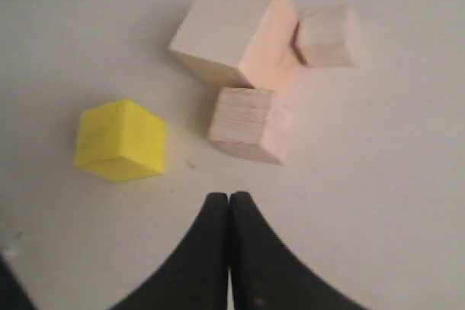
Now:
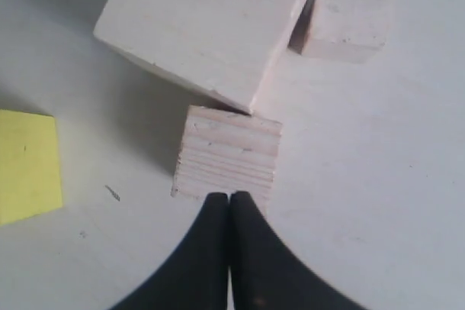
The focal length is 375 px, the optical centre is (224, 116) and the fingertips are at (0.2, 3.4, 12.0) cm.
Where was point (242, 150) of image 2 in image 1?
[249, 108]
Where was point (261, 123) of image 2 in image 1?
[261, 91]
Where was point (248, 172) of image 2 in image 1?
[252, 120]
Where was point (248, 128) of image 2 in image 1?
[253, 95]
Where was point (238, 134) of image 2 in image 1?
[247, 99]
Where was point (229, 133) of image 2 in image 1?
[242, 99]
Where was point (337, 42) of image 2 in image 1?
[314, 45]
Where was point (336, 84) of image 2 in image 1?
[335, 84]
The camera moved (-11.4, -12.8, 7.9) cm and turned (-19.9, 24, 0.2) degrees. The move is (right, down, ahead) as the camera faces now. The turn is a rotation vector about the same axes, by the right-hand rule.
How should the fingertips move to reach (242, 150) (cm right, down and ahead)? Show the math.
Same point in image 1: (249, 108)
Lens distortion: small
With the camera's turn undone = (249, 108) rotated by (19.9, -24, -0.2) degrees = (80, -36)
Shift in y = -36 - 150 = -186 px
Pixels from centre = -36 - 116 = -152 px
Depth = (focal length · move down - pixels from centre · move ahead) / shift = (375 · (-12.8) - (-152) · 7.9) / (-186) = (-4800 - (-1200.8)) / (-186) = -3599.2 / (-186) = 19.4 cm
Right of the camera = (x - centre x) · depth / focal length = (242 - 224) · 19.4 / 375 = 0.9 cm
Down from the camera = (y - centre y) · depth / focal length = (150 - 116) · 19.4 / 375 = 1.8 cm
From the fingertips = (right, down, depth) - fingertips = (0.9, 1.8, 19.4) - (0.2, 3.4, 12.0) = (0.7, -1.6, 7.4) cm
Between the fingers? no
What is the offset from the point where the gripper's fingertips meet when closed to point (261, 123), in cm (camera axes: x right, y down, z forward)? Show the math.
Same point in image 1: (261, 91)
Lens distortion: small
With the camera's turn undone = (261, 91) rotated by (19.9, -24, -0.2) degrees = (93, -56)
Shift in y = -56 - 123 = -179 px
Pixels from centre = -56 - 116 = -172 px
Depth = (focal length · move down - pixels from centre · move ahead) / shift = (375 · (-12.8) - (-172) · 7.9) / (-179) = (-4800 - (-1358.8)) / (-179) = -3441.2 / (-179) = 19.2 cm
Right of the camera = (x - centre x) · depth / focal length = (261 - 224) · 19.2 / 375 = 1.9 cm
Down from the camera = (y - centre y) · depth / focal length = (123 - 116) · 19.2 / 375 = 0.4 cm
From the fingertips = (right, down, depth) - fingertips = (1.9, 0.4, 19.2) - (0.2, 3.4, 12.0) = (1.7, -3.0, 7.2) cm
Between the fingers? no
